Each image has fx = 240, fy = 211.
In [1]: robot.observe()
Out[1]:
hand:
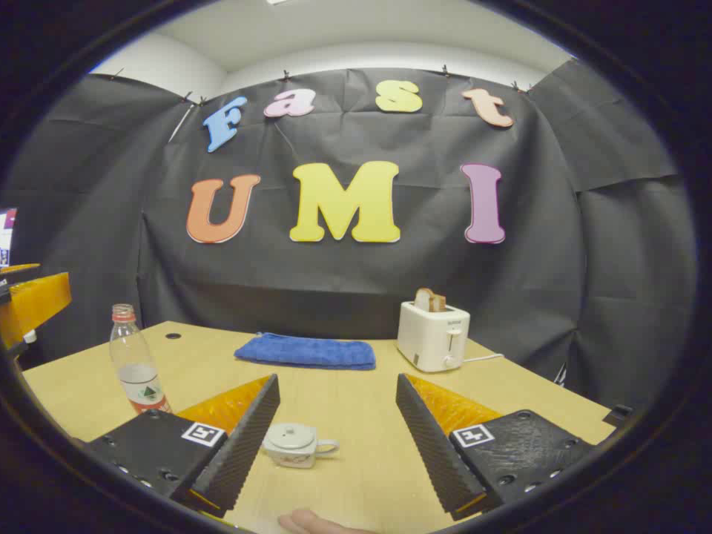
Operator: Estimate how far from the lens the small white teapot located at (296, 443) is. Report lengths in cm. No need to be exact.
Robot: 19
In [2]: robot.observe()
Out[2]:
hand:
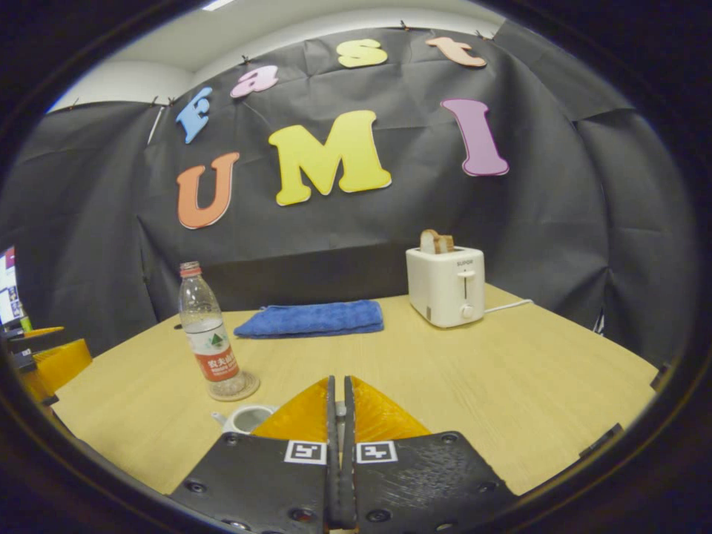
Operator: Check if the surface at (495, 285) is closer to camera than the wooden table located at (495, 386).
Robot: nope
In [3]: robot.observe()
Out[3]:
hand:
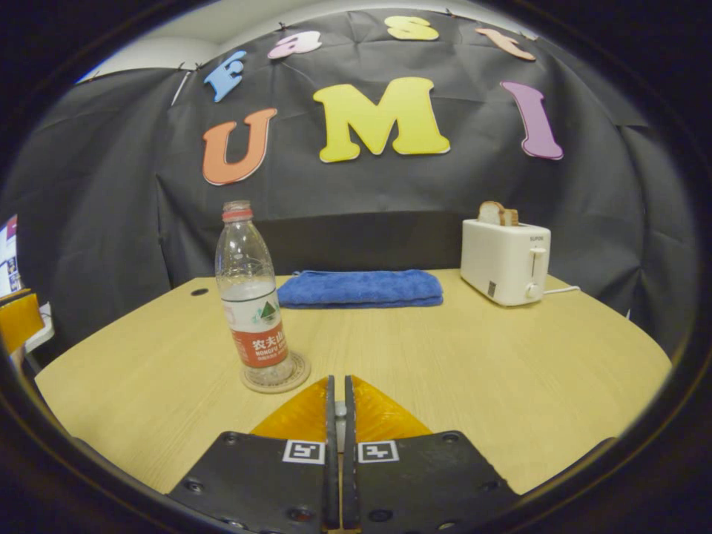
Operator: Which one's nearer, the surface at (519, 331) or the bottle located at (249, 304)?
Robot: bottle located at (249, 304)
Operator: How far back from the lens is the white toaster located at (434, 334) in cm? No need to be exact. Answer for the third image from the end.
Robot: 53
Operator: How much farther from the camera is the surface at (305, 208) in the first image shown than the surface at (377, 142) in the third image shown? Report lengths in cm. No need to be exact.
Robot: 21
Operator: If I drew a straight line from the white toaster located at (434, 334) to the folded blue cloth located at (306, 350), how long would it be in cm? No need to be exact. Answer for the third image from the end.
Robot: 33
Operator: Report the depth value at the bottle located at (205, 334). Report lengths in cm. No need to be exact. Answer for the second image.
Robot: 26
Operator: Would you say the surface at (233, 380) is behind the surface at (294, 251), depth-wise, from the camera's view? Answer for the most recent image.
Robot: nope
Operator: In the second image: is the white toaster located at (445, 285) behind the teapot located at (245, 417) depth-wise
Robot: yep
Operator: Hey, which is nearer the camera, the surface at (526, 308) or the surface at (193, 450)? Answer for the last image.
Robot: surface at (193, 450)
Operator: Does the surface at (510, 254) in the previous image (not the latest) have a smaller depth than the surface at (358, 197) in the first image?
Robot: yep
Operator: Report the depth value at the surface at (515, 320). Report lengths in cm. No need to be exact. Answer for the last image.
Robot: 36
